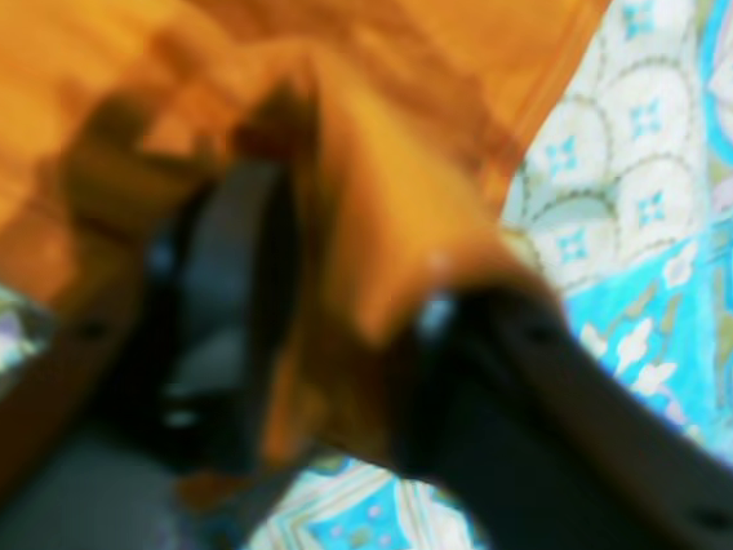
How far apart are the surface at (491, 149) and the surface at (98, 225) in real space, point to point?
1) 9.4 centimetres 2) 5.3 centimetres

1

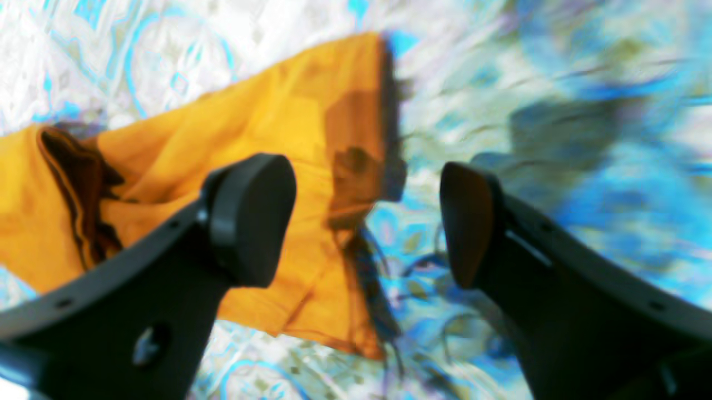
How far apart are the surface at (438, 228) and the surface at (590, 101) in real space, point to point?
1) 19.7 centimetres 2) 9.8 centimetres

2

